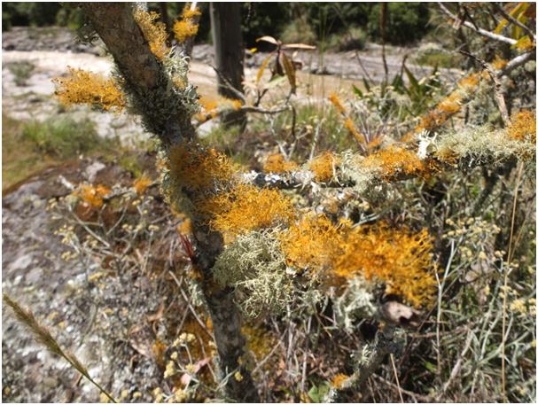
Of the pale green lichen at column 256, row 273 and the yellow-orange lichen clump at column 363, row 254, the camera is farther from the pale green lichen.
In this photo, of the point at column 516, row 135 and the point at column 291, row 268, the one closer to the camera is the point at column 291, row 268.
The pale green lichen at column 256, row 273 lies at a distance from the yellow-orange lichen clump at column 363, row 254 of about 3.7in.
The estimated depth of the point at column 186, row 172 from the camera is 15.7in.
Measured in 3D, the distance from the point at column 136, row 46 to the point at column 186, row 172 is 4.0in.
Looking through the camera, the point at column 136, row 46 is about 14.3in away.
